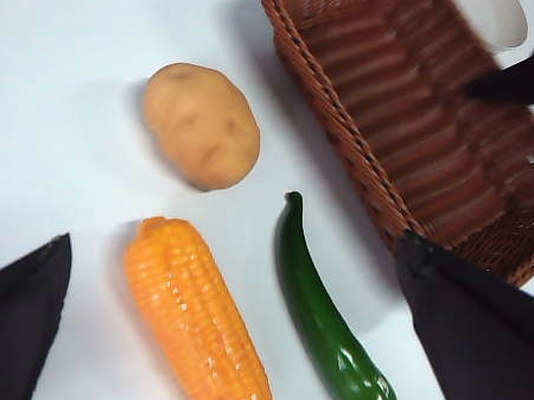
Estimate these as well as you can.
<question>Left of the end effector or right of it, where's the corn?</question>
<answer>Left</answer>
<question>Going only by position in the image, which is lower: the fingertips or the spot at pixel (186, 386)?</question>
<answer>The spot at pixel (186, 386)</answer>
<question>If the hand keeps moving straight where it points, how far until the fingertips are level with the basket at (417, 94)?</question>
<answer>378mm</answer>
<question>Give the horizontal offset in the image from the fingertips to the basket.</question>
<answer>171mm to the right</answer>
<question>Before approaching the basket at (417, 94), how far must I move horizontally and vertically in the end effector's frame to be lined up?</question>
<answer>171mm to the right, then 64mm down</answer>
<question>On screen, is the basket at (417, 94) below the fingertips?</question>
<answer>No</answer>
